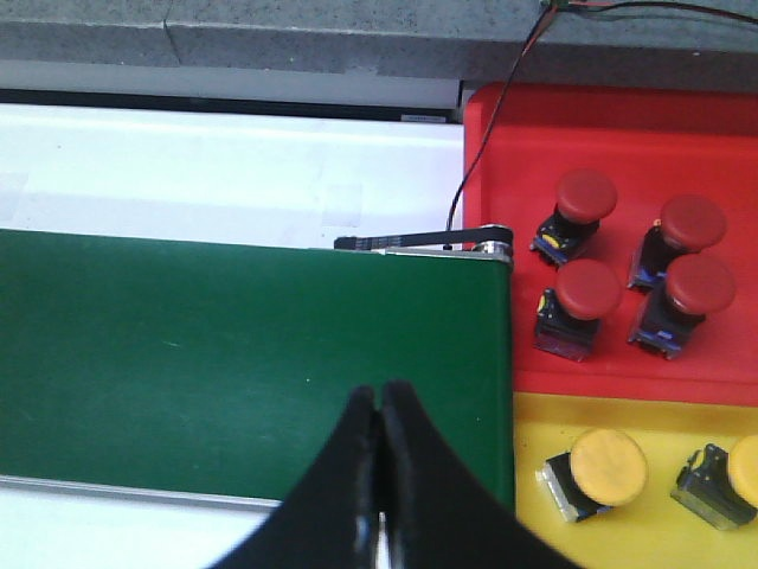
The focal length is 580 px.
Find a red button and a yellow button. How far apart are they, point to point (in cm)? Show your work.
Red button: pixel (588, 289), depth ~ 33.5 cm
Yellow button: pixel (609, 465), depth ~ 29.1 cm
Difference across the image ~ 8.6 cm
Depth difference = 33.5 - 29.1 = 4.4 cm
Total distance = sqrt(difference across the image**2 + depth difference**2) = sqrt(8.6**2 + 4.4**2) = 9.7 cm
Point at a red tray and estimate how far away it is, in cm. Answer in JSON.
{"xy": [665, 145], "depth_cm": 47.9}
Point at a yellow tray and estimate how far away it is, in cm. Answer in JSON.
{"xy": [654, 532], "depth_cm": 34.4}
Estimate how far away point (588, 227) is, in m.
0.385
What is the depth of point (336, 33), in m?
0.423
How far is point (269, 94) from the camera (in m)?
0.512
